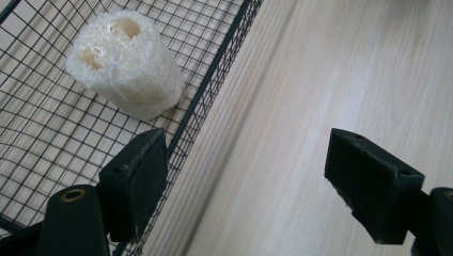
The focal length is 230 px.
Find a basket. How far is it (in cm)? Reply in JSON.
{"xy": [66, 130], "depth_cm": 21.3}
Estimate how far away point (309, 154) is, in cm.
21.8
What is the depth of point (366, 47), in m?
0.248
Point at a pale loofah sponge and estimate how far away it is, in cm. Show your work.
Position in the image: (120, 62)
Edge pixels: (108, 98), (153, 29)
Span in the image = √((153 − 108)² + (98 − 29)²) = 82 px
Physical span ≈ 5.4 cm
Distance from the camera = focal length × physical span / span in the image = 230 × 5.4 / 82 = 15.1 cm
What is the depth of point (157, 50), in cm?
14.8
